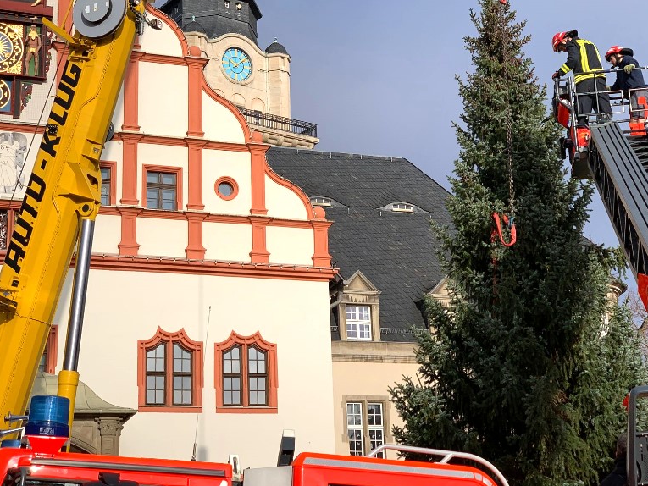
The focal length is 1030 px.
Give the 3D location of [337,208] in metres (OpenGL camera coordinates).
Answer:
(0.43, 1.10, -32.93)

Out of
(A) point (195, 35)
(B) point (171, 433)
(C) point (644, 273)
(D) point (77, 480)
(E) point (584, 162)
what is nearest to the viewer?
(D) point (77, 480)

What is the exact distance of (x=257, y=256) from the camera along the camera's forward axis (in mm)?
23673

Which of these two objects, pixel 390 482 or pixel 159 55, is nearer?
pixel 390 482

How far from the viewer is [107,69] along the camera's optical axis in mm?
15466

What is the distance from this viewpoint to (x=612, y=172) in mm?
14402

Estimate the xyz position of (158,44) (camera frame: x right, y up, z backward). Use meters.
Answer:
(-3.88, 4.66, -24.20)

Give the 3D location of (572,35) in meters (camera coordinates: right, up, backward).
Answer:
(4.57, 3.83, -18.85)

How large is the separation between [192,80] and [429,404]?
33.4 feet

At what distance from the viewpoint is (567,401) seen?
702 inches

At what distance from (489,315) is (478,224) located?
1907mm

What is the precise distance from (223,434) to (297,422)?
171 centimetres

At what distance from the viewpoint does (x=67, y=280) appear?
21475mm

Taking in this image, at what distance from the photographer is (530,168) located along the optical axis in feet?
64.6

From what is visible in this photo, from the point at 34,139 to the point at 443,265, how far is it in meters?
9.25

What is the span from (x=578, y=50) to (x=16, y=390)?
37.0 ft

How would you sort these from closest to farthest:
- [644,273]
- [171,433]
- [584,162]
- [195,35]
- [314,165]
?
[644,273]
[584,162]
[171,433]
[314,165]
[195,35]

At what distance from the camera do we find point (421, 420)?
18344 mm

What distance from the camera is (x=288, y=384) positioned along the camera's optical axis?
2315cm

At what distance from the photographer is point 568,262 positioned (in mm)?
18027

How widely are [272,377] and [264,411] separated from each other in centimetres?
78

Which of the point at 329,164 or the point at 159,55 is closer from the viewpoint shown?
the point at 159,55
